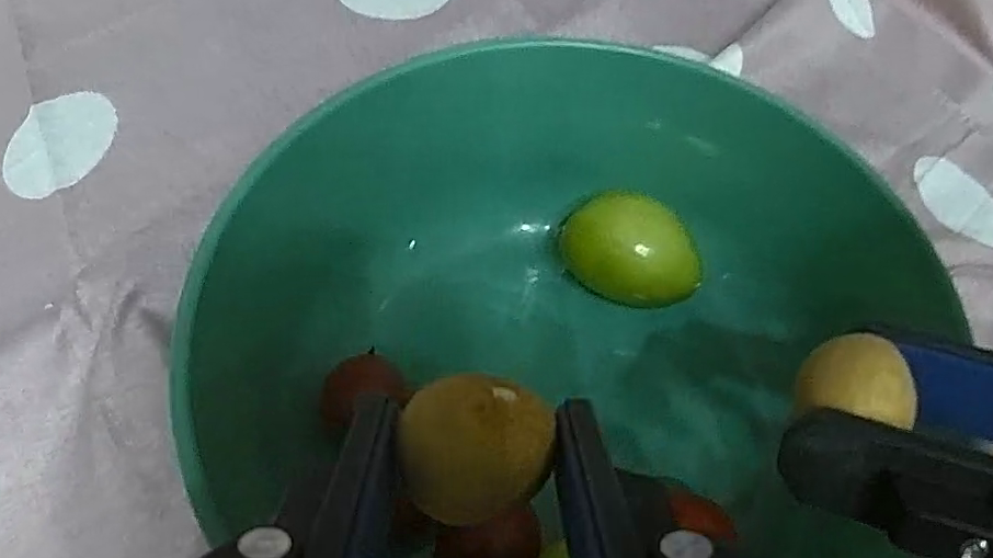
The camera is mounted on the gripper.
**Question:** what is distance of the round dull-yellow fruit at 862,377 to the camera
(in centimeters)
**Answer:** 10.3

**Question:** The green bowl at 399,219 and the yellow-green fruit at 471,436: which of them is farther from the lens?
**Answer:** green bowl

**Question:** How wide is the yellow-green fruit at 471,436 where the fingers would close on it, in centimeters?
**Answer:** 2.5

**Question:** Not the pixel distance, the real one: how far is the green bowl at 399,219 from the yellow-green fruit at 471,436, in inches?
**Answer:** 5.2

